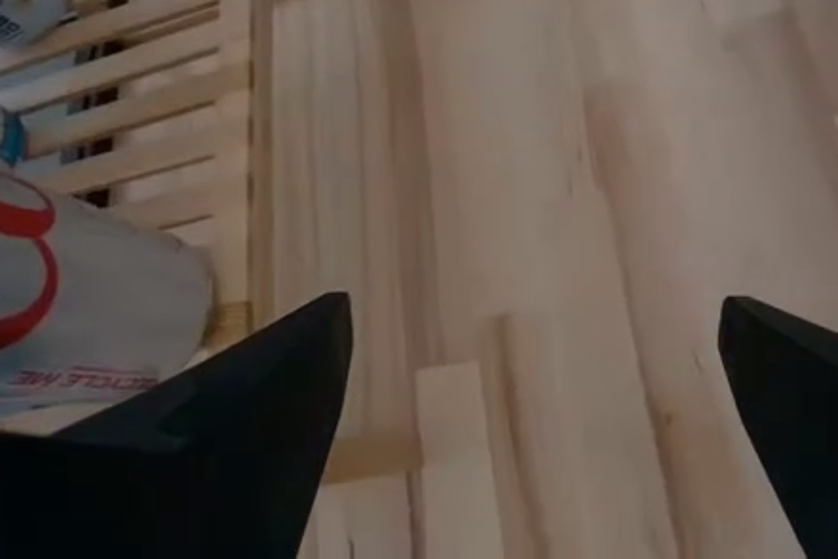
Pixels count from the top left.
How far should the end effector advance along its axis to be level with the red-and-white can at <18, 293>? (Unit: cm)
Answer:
About 4.2cm
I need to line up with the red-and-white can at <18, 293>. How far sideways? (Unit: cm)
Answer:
13.1cm to the left
